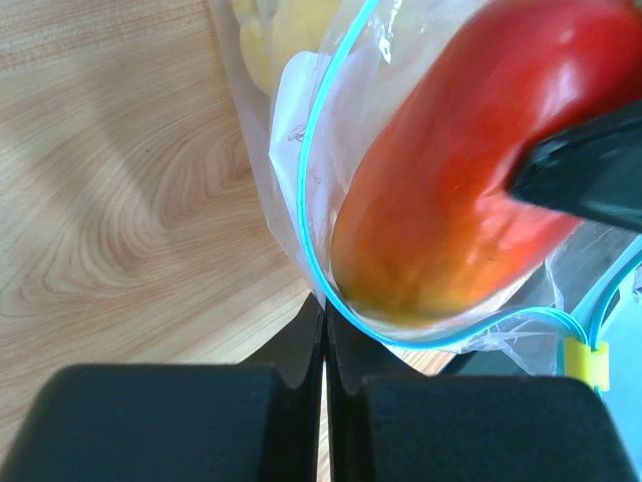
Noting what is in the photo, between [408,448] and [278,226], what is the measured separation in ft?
0.475

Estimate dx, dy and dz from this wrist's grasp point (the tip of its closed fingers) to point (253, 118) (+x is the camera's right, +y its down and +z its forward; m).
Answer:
(-0.029, -0.071, 0.008)

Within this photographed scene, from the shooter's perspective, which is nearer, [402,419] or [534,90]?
[402,419]

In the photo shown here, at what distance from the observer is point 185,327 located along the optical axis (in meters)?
0.154

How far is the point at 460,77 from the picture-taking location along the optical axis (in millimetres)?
75

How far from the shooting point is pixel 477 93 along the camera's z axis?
73 mm

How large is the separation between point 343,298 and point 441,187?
49 mm

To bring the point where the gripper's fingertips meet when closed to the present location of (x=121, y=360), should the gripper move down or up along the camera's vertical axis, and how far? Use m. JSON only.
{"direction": "down", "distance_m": 0.022}

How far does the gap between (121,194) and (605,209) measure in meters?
0.137

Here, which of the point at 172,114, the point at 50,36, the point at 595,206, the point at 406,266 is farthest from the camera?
the point at 172,114

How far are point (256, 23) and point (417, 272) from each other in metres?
0.118

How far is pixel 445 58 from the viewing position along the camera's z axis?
0.080 meters

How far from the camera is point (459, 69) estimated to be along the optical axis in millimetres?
76

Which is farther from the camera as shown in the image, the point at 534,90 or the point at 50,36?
the point at 50,36

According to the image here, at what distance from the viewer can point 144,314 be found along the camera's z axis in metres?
0.144

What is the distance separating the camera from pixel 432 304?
100 mm

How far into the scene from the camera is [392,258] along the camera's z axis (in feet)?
0.318

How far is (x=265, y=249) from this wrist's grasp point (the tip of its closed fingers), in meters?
0.037

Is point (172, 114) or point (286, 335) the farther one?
point (172, 114)

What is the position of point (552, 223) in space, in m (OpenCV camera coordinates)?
(0.047, -0.004, 0.081)

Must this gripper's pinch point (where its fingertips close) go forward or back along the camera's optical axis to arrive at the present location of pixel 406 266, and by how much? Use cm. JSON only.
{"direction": "back", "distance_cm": 5.4}

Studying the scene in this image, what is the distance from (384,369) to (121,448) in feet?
0.188

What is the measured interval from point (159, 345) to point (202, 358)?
18 millimetres

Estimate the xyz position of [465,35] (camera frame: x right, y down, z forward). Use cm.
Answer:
(2.7, -4.1, 7.7)

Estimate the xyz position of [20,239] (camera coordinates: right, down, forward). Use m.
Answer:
(-0.095, -0.001, 0.120)

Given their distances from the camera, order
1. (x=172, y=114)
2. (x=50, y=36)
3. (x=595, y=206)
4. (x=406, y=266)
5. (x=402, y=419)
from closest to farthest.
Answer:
(x=402, y=419)
(x=595, y=206)
(x=406, y=266)
(x=50, y=36)
(x=172, y=114)

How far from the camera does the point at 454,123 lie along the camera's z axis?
7.7cm
